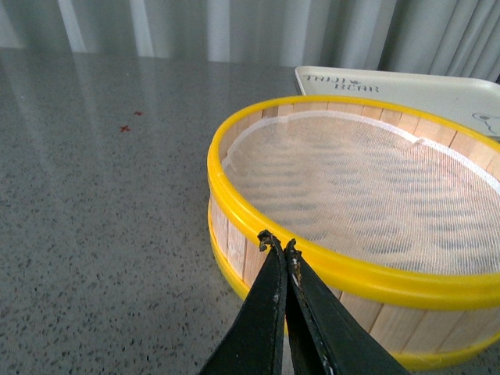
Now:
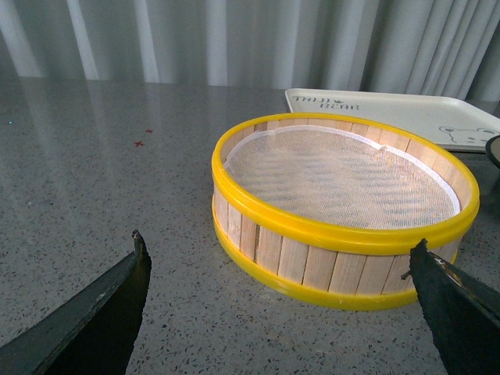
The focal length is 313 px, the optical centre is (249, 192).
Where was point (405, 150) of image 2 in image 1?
[449, 145]
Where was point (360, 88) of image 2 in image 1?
[379, 66]
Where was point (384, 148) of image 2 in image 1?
[421, 142]
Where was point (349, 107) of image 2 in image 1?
[368, 88]
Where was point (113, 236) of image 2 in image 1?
[81, 252]
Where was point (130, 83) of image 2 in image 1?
[121, 57]
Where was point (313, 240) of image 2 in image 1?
[349, 285]
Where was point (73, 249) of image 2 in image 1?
[27, 271]
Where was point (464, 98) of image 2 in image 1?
[495, 80]
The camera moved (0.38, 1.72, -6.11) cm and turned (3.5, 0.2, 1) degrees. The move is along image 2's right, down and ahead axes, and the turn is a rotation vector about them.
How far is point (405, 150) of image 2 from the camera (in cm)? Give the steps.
In image 1: (449, 145)
Lens distortion: small
With the camera's turn undone = (449, 145) rotated by (-3.5, -0.2, -1) degrees = (445, 161)
Disparity in x = 445 - 405 = 40 px
Pixels from centre = 445 - 249 = 196 px
Depth = (focal length · move right - pixels from centre · move ahead) / disparity = (313 · 0.38 - 196 · (-6.11)) / 40 = (118.94 - (-1197.56)) / 40 = 1316.5 / 40 = 32.9 cm
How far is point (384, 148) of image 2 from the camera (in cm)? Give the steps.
In image 1: (421, 142)
Lens distortion: small
With the camera's turn undone = (421, 142) rotated by (-3.5, -0.2, -1) degrees = (417, 159)
Disparity in x = 417 - 384 = 33 px
Pixels from centre = 417 - 249 = 168 px
Depth = (focal length · move right - pixels from centre · move ahead) / disparity = (313 · 0.38 - 168 · (-6.11)) / 33 = (118.94 - (-1026.48)) / 33 = 1145.42 / 33 = 34.7 cm
